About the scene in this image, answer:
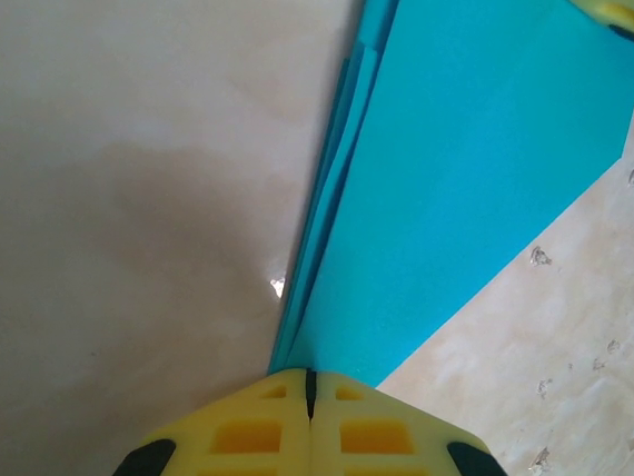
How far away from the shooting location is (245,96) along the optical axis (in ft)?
0.23

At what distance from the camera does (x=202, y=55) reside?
0.07 meters

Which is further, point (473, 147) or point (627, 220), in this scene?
point (627, 220)

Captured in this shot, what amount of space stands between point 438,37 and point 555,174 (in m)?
0.06

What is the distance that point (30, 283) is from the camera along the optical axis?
0.06 metres

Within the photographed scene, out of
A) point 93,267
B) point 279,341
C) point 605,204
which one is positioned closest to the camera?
point 93,267

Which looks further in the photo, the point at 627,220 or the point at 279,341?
the point at 627,220

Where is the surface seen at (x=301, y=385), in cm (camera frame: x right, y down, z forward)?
(-0.3, 2.8, 8.3)

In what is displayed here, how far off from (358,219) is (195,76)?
0.04 metres

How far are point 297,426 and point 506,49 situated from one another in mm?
90

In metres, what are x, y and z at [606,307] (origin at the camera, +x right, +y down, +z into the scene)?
(0.109, 0.026, 0.166)

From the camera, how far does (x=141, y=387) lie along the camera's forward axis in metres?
0.08

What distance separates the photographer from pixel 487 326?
0.13 m

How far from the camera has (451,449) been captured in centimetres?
6.2

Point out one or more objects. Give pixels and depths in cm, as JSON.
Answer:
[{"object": "paper", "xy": [482, 131], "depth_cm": 10.1}]

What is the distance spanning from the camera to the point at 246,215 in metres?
0.08

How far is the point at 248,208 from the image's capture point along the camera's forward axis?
7.7cm

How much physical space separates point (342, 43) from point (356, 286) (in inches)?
1.91
